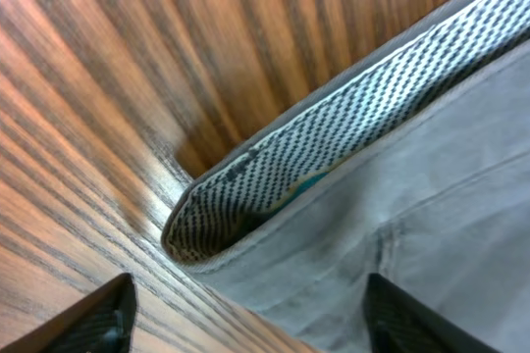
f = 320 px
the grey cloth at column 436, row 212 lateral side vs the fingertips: right
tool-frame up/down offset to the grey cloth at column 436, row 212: 18 millimetres up
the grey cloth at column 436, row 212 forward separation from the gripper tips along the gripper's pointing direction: 14 millimetres
